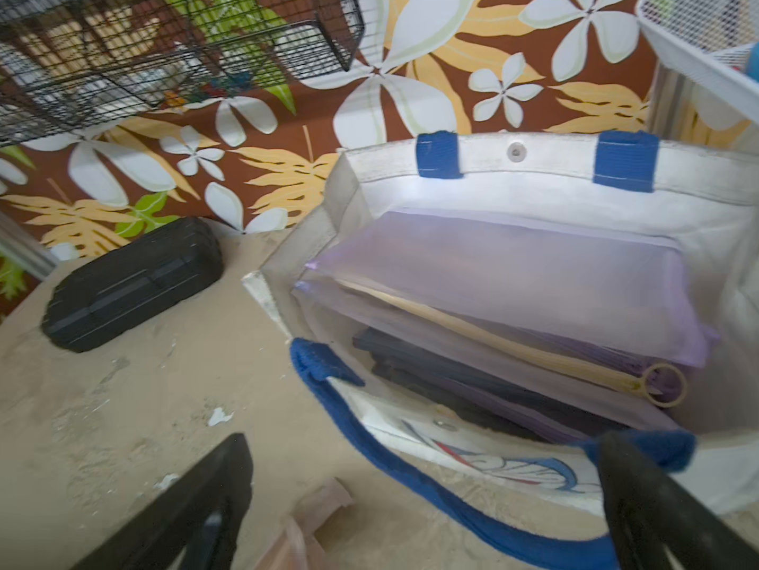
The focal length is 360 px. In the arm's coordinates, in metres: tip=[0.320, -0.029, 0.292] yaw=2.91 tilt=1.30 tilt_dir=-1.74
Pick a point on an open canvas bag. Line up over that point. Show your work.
Open canvas bag: at (548, 192)
Spot straight below the gripper: below the picture
Offset right in the picture ~ 0.085 m
Offset up in the picture ~ 0.207 m
Picture right, in the arm's axes = (cos(yaw), sin(yaw)) = (cos(2.91), sin(2.91)) = (-0.973, 0.230)
Picture up, in the arm's axes = (-sin(yaw), cos(yaw)) = (-0.230, -0.973)
Move = offset right * picture right + offset up * picture up = 0.085 * (-0.973, 0.230) + 0.207 * (-0.230, -0.973) = (-0.130, -0.182) m
Target = tip + move = (0.320, -0.029) + (-0.130, -0.182) = (0.190, -0.211) m
Distance to move = sqrt((-0.130)**2 + (-0.182)**2) = 0.224 m
Lined up before moving (within 0.02 m)? 0.224 >= 0.02, so no
